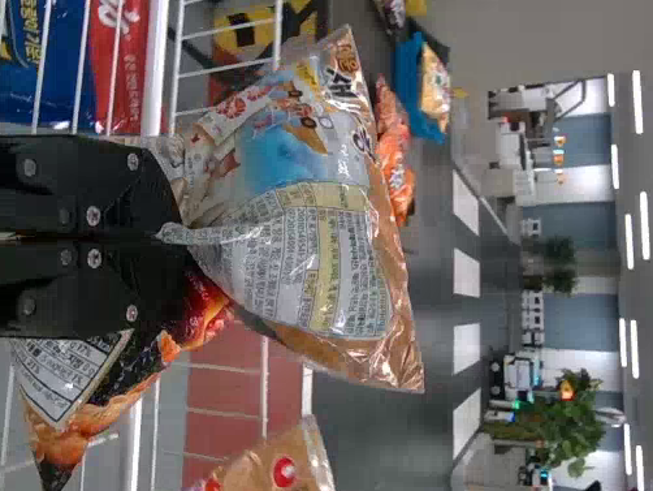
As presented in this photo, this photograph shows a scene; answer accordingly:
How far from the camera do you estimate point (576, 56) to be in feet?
6.058

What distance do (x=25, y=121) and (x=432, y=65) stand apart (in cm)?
130.5

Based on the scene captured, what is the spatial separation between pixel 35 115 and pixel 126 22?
87 mm

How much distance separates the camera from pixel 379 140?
1.210 meters

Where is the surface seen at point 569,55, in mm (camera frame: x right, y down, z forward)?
(906, -712, 1842)

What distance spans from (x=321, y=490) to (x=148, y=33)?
31.4 cm

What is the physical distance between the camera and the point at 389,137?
1.243 metres

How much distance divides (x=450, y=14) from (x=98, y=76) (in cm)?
159.9

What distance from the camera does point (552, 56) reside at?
6.113ft

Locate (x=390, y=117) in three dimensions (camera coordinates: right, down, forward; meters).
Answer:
(0.161, -0.318, 1.265)

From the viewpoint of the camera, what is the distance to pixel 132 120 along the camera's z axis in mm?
356

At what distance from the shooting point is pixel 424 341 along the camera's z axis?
4.425m

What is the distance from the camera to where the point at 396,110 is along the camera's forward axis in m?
1.305

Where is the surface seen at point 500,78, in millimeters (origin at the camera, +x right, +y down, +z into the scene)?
(716, -688, 2057)

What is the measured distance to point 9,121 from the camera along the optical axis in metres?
0.318

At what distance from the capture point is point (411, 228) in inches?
61.09
